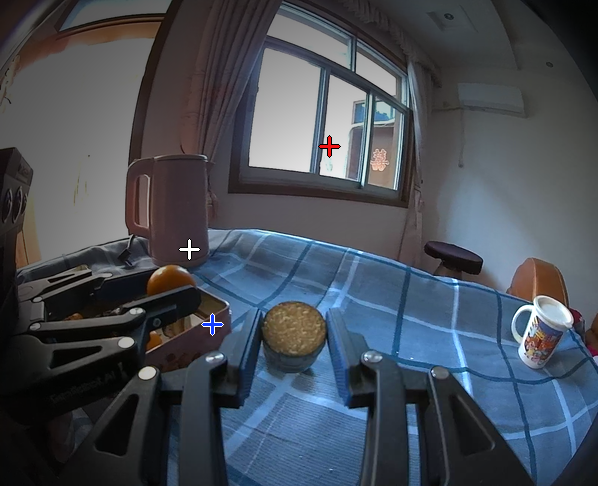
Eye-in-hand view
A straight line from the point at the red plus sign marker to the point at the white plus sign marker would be 1.5 metres long.
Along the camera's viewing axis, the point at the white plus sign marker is 0.4 metres out.
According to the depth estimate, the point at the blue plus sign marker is 0.2 metres from the camera.
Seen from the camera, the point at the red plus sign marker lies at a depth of 1.5 metres.
